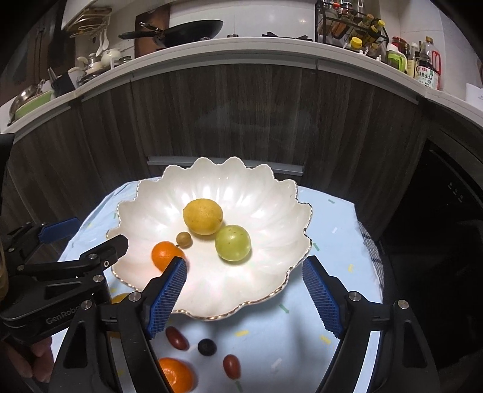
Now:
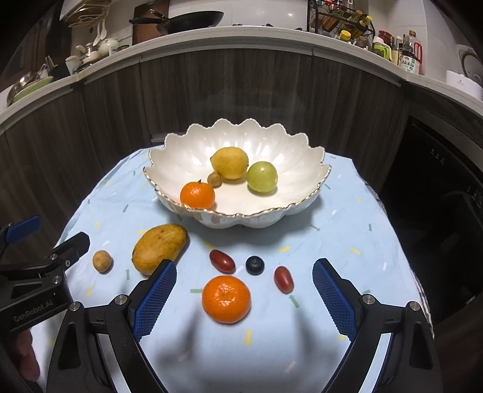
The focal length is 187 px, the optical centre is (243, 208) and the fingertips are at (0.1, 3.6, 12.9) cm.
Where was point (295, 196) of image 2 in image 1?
[268, 269]
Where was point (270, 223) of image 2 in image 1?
[227, 315]
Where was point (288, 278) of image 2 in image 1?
[235, 368]
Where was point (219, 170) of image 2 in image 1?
[190, 225]
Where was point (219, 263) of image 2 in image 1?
[173, 340]
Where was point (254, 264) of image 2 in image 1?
[205, 348]
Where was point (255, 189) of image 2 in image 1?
[223, 257]
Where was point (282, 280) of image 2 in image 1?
[229, 369]
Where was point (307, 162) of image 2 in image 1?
[291, 222]
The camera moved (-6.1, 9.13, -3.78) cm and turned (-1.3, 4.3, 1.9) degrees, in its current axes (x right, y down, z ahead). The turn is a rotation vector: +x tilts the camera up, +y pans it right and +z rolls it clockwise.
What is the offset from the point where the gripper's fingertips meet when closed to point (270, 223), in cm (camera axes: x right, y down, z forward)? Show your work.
Match in image 1: (227, 315)
Lens distortion: too large to triangulate
Depth ≈ 20.7 cm
Right of the camera = (x - centre x) * depth / focal length = (270 - 243) * 20.7 / 187 = 3.0 cm
Down from the camera = (y - centre y) * depth / focal length = (223 - 208) * 20.7 / 187 = 1.7 cm
Offset = (right, down, depth) - fingertips = (3.0, 1.7, 20.7) - (0.1, 3.6, 12.9) = (2.9, -1.9, 7.8) cm
Between the fingers? no
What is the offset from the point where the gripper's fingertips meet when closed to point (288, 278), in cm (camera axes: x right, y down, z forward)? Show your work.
Match in image 1: (235, 368)
Lens distortion: too large to triangulate
Depth ≈ 18.1 cm
Right of the camera ≈ 4.6 cm
Down from the camera ≈ 7.3 cm
Offset = (right, down, depth) - fingertips = (4.6, 7.3, 18.1) - (0.1, 3.6, 12.9) = (4.5, 3.7, 5.2) cm
Between the fingers? no
